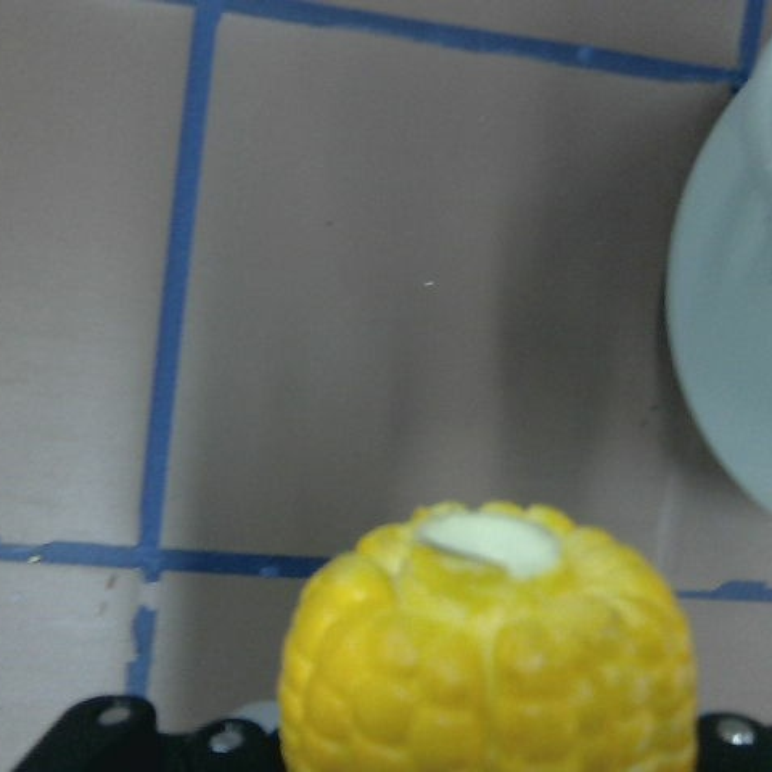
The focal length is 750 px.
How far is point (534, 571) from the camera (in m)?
0.104
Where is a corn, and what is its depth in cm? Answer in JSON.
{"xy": [492, 639], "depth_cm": 9.3}
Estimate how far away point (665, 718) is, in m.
0.097
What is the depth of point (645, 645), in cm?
9.8
